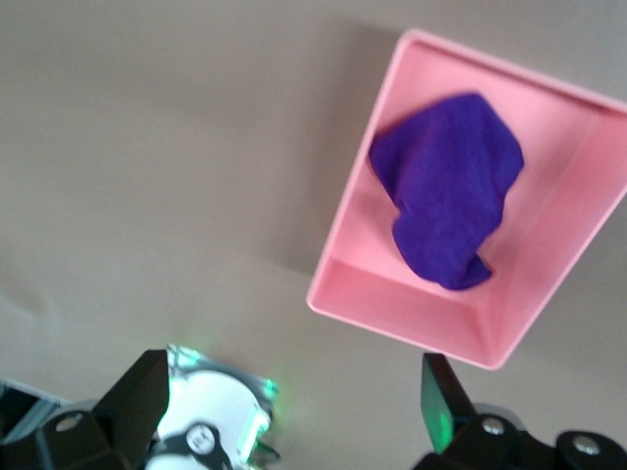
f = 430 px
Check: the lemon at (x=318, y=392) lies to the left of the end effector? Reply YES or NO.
Not in the image.
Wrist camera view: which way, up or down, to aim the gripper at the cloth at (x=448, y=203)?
up
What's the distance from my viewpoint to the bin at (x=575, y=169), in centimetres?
47.2
